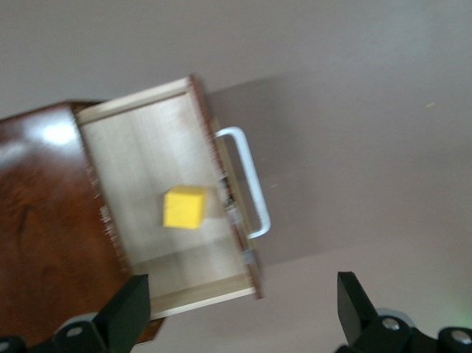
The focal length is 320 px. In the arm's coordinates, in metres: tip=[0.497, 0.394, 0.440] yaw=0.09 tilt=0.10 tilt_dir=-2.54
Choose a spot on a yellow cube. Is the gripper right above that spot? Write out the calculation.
Yellow cube: at (184, 202)
Where the gripper would land: (278, 155)
Error right in the image ≈ -0.123 m
Error up in the image ≈ -0.041 m
Image right, in the arm's axes = (cos(yaw), sin(yaw)) = (cos(0.09), sin(0.09)) = (0.996, 0.090)
Image up, in the arm's axes = (-sin(yaw), cos(yaw)) = (-0.090, 0.996)
Move = error right × image right + error up × image up = -0.123 × (0.996, 0.090) + (-0.041) × (-0.090, 0.996) = (-0.119, -0.052) m
New position = tip + move = (0.497, 0.394) + (-0.119, -0.052) = (0.378, 0.342) m
Distance to move = √((-0.119)² + (-0.052)²) = 0.130 m
Lined up (within 0.02 m)? 0.130 ≥ 0.02, so no
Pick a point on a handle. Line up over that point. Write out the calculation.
Handle: at (236, 133)
Where the gripper would land: (278, 155)
Error right in the image ≈ -0.053 m
Error up in the image ≈ 0.053 m
Image right, in the arm's axes = (cos(yaw), sin(yaw)) = (cos(0.09), sin(0.09)) = (0.996, 0.090)
Image up, in the arm's axes = (-sin(yaw), cos(yaw)) = (-0.090, 0.996)
Move = error right × image right + error up × image up = -0.053 × (0.996, 0.090) + 0.053 × (-0.090, 0.996) = (-0.058, 0.048) m
New position = tip + move = (0.497, 0.394) + (-0.058, 0.048) = (0.439, 0.442) m
Distance to move = √((-0.058)² + 0.048²) = 0.075 m
Already lined up (within 0.02 m)? 0.075 ≥ 0.02, so no
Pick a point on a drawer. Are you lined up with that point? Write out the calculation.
Drawer: at (150, 140)
Where the gripper would land: (278, 155)
Error right in the image ≈ -0.185 m
Error up in the image ≈ 0.042 m
Image right, in the arm's axes = (cos(yaw), sin(yaw)) = (cos(0.09), sin(0.09)) = (0.996, 0.090)
Image up, in the arm's axes = (-sin(yaw), cos(yaw)) = (-0.090, 0.996)
Move = error right × image right + error up × image up = -0.185 × (0.996, 0.090) + 0.042 × (-0.090, 0.996) = (-0.188, 0.025) m
New position = tip + move = (0.497, 0.394) + (-0.188, 0.025) = (0.309, 0.419) m
Distance to move = √((-0.188)² + 0.025²) = 0.190 m
Lined up (within 0.02 m)? 0.190 ≥ 0.02, so no
